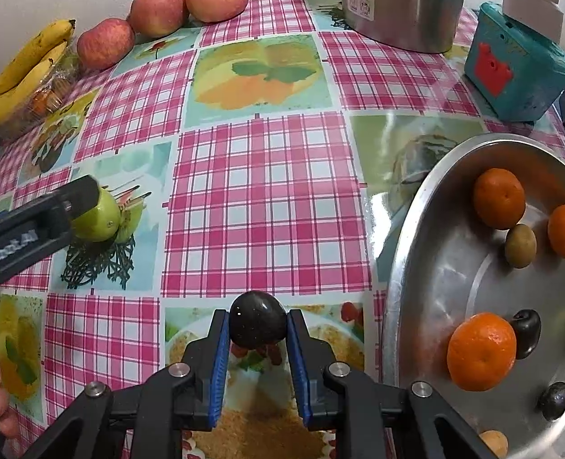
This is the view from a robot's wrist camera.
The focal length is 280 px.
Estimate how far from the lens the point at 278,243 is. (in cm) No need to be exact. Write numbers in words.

Sixteen centimetres.

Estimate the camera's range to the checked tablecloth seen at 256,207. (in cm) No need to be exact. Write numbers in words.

Seventeen centimetres.

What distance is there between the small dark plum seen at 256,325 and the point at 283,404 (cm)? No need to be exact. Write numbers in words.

Six centimetres.

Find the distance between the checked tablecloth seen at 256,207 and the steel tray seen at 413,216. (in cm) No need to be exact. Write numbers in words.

Nine centimetres.

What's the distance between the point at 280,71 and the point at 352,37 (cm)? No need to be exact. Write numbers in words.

Nine centimetres.

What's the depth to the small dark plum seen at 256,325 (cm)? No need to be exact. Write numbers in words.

Eleven centimetres.

